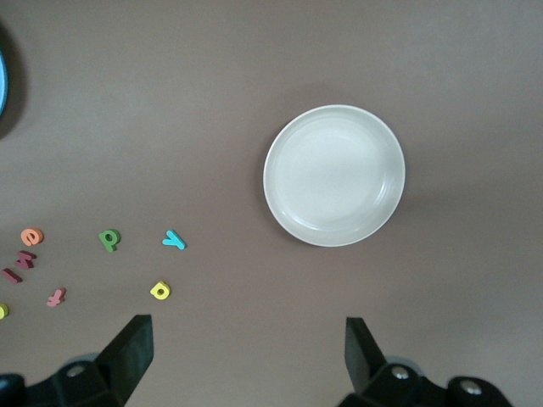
Question: Compute the up-down displacement of the plate located at x=334, y=167 from the gripper's pointing axis in the gripper frame. [mm]
Answer: up: 77

Question: Tell me the along-axis distance from the gripper's tips to the plate located at x=334, y=167. [mm] Number only.
Answer: 317

Question: Whether the plate located at x=334, y=167 is to the gripper's right.
Answer: yes

